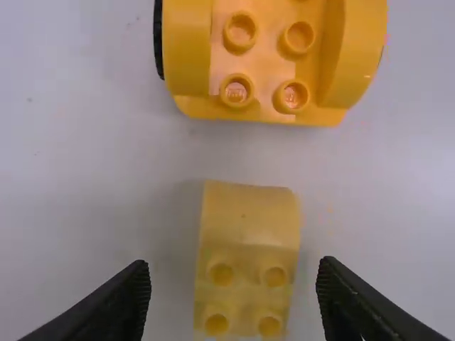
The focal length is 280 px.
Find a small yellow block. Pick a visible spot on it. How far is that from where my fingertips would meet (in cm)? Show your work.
Where the fingertips would meet: pixel (235, 273), depth: about 9.5 cm
Small yellow block: pixel (245, 241), depth: about 8.1 cm
Forward = object depth - fingertip depth = 8.1 - 9.5 = -1.4 cm
Right of the fingertips: about 0.3 cm
Down from the fingertips: about -1.4 cm
Distance = sqrt(forward^2 + right^2 + down^2) = sqrt((-1.4)^2 + 0.3^2 + (-1.4)^2) = 2.0 cm
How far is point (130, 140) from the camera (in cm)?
9.8
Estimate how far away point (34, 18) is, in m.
0.090
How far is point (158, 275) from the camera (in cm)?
10.7
